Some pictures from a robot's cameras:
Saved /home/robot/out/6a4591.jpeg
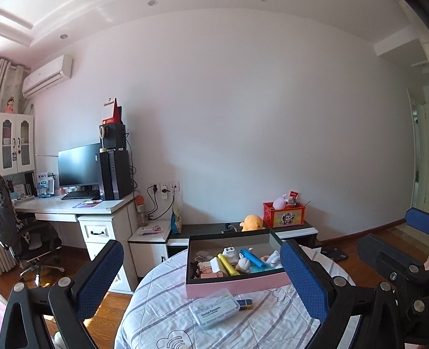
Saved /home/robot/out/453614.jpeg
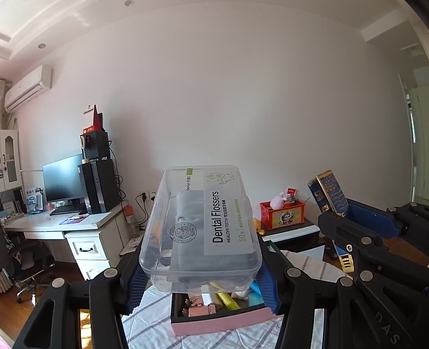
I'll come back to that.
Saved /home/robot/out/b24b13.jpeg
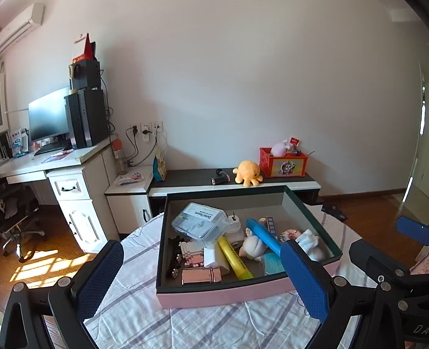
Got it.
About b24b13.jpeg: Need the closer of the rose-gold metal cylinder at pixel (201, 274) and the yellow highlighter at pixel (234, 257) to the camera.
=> rose-gold metal cylinder
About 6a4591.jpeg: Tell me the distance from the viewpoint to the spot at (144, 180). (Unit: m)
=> 1.59
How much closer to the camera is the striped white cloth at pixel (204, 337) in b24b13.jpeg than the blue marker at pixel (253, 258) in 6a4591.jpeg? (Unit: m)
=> 0.28
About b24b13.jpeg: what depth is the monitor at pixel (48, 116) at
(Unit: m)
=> 1.01
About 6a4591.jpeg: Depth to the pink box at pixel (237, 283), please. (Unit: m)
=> 0.37
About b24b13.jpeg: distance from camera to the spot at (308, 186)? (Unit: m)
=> 1.22
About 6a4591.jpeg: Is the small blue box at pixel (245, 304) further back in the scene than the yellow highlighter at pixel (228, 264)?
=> no
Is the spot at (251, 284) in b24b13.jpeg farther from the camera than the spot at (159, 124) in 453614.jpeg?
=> no
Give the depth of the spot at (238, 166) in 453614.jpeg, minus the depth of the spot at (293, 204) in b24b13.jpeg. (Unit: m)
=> 1.13
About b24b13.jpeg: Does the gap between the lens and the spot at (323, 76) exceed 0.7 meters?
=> yes
